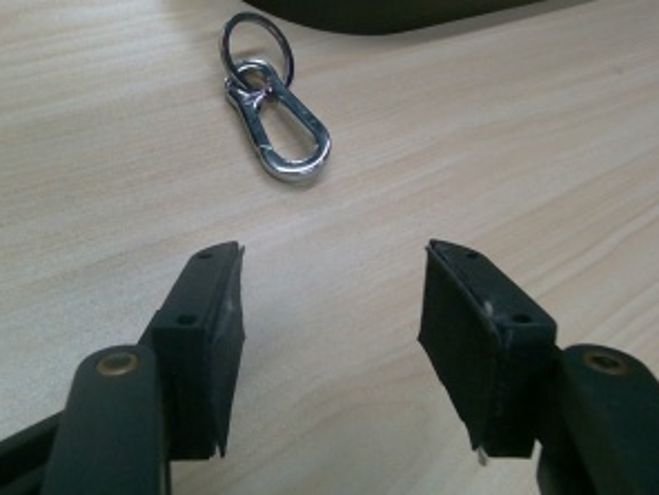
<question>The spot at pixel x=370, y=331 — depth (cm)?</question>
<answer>14.5 cm</answer>
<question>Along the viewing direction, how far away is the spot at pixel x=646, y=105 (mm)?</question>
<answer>246 mm</answer>
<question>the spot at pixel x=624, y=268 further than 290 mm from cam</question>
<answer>no</answer>
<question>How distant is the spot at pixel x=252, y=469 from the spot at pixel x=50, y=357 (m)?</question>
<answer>0.057 m</answer>
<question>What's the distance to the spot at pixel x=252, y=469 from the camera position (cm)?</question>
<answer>11.8 cm</answer>
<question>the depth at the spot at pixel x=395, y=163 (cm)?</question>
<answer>17.6 cm</answer>
